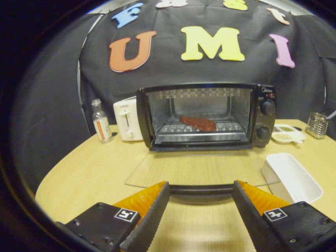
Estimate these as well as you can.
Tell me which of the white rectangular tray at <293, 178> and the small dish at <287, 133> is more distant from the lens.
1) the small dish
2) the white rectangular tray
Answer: 1)
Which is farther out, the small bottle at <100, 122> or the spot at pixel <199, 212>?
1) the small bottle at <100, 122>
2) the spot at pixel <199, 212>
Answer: 1)
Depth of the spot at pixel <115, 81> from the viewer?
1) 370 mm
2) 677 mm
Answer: 2)
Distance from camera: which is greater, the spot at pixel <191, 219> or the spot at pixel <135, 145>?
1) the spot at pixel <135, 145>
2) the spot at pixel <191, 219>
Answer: 1)
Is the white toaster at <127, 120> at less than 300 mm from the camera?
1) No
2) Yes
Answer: 1)
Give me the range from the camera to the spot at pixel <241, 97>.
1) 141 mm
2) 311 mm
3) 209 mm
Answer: 2)
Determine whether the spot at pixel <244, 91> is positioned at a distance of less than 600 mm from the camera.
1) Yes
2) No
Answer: 1)
